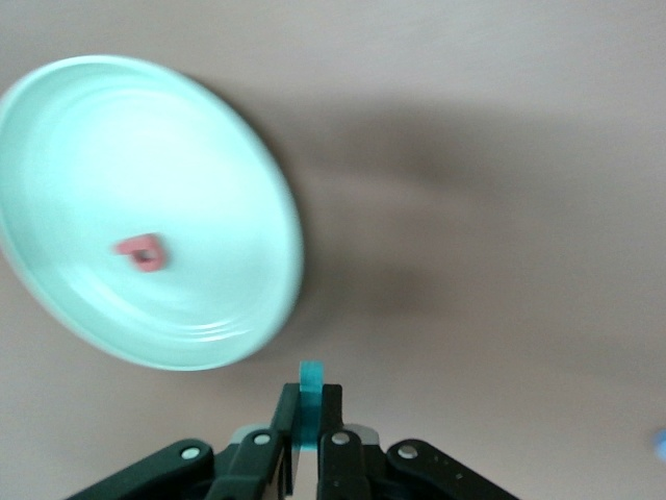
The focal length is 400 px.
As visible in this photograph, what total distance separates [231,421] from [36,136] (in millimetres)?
247

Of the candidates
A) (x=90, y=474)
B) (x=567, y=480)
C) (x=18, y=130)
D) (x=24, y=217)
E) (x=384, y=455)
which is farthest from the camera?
(x=90, y=474)

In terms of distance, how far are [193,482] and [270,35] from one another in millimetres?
201

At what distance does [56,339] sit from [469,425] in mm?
336

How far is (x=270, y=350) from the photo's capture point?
0.965ft

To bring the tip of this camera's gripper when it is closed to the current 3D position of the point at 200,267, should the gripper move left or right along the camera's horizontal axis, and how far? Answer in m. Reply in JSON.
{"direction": "left", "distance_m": 0.081}

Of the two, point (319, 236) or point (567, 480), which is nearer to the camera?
point (319, 236)

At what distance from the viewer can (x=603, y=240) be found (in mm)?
218

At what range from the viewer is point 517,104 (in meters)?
0.199

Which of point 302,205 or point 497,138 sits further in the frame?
point 302,205

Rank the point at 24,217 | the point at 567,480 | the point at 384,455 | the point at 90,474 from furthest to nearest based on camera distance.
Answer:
the point at 90,474
the point at 567,480
the point at 24,217
the point at 384,455

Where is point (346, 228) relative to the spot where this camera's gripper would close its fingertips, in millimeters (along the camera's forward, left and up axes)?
(79, -16, 78)

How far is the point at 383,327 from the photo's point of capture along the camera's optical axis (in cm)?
26.8

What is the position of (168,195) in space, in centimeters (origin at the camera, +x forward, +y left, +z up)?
(25.2, 10.6, 3.7)

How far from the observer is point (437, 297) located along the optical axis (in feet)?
0.825

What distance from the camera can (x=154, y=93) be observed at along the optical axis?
220mm

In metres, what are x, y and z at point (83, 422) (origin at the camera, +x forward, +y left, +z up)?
(0.371, 0.234, -0.156)

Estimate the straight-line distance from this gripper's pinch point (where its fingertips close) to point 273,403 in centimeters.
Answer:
16.6

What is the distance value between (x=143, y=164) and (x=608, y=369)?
1.036 ft

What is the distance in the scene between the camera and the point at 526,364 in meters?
0.260

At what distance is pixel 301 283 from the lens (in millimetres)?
265

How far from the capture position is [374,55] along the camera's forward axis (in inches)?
7.95

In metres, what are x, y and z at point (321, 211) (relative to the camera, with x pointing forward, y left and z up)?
(0.242, 0.009, 0.025)

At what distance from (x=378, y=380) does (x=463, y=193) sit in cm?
14.5

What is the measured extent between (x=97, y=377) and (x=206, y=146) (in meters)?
0.238

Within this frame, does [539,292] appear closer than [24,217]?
Yes

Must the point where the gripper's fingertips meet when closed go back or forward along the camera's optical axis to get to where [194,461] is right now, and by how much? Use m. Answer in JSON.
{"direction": "back", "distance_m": 0.059}
